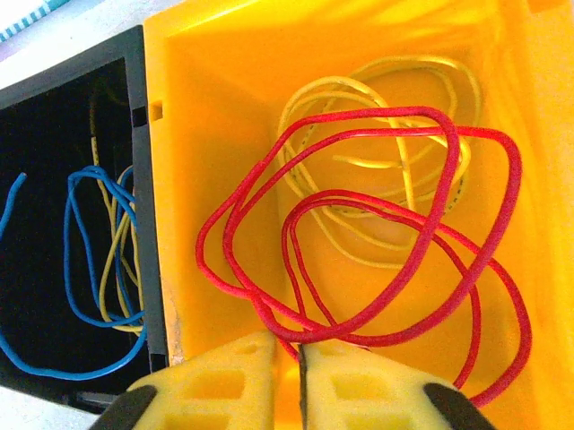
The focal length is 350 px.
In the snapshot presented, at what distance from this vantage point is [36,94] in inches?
6.12

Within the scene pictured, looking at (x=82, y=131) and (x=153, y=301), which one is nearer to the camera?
(x=153, y=301)

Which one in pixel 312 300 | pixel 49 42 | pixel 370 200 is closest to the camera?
pixel 370 200

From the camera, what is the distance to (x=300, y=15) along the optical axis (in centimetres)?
11.5

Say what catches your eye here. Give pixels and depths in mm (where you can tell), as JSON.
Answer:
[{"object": "yellow cable", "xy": [378, 165]}, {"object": "yellow bin", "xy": [215, 107], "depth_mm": 141}, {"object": "adjoining black bin", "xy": [134, 90], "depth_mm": 127}]

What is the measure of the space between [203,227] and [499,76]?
0.354 ft

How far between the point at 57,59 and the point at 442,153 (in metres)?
0.288

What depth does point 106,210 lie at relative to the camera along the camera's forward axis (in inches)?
8.94

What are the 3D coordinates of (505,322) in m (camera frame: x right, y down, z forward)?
(0.087, 0.042, 0.137)

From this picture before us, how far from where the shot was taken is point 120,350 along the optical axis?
8.80 inches

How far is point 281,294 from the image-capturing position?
17.6 centimetres

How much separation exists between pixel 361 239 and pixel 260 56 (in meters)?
0.090

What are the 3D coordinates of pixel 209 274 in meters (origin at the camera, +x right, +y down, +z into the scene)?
(-0.024, 0.019, 0.117)

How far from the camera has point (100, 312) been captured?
200 mm

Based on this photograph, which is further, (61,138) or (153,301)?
(61,138)

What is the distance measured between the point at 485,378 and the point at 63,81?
0.215 meters

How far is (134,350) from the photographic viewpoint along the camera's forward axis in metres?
0.142

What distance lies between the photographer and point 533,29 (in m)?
0.083
